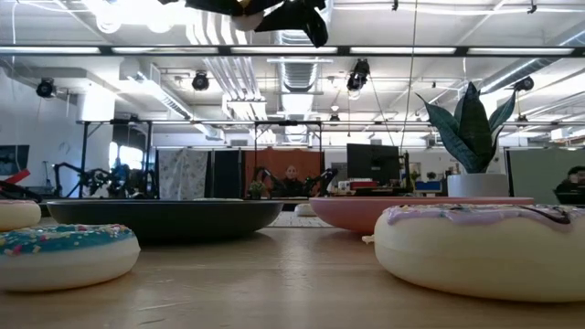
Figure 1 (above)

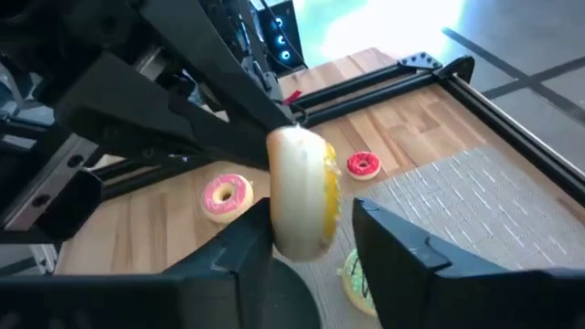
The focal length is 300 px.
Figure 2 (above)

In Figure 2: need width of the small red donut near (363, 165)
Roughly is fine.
Approximately 5 cm.
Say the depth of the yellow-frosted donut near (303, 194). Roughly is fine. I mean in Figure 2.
Approximately 9 cm.
